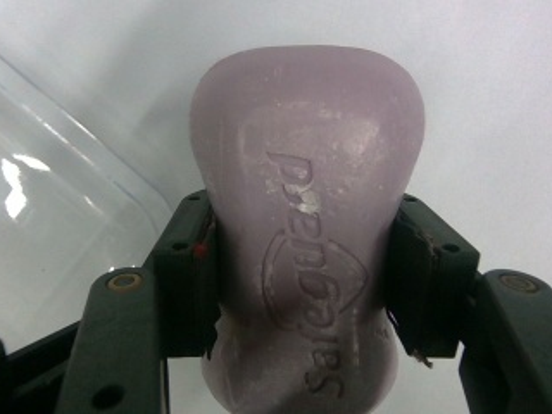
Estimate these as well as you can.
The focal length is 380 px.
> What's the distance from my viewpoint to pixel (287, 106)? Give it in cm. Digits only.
7.4
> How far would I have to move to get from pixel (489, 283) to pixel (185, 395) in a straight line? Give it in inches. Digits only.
5.0
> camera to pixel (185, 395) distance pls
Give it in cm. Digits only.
15.0
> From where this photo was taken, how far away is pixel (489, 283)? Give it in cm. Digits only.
7.0
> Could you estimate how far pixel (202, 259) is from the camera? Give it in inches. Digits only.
3.0
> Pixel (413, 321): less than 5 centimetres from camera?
No
